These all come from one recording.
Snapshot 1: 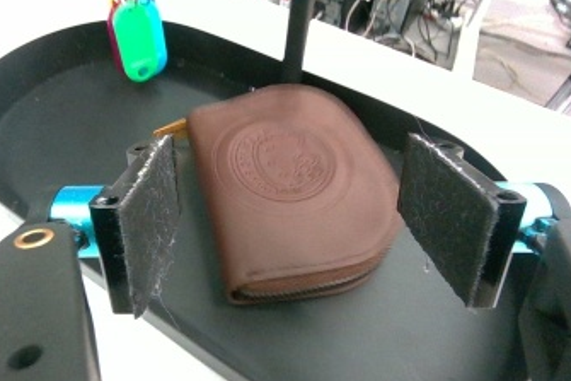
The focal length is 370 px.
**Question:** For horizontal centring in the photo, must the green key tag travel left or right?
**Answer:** Right

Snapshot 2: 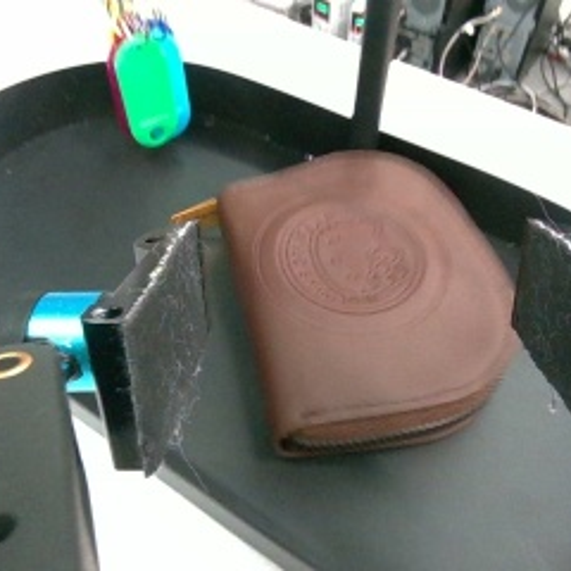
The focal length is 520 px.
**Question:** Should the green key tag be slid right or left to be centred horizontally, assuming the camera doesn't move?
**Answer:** Right

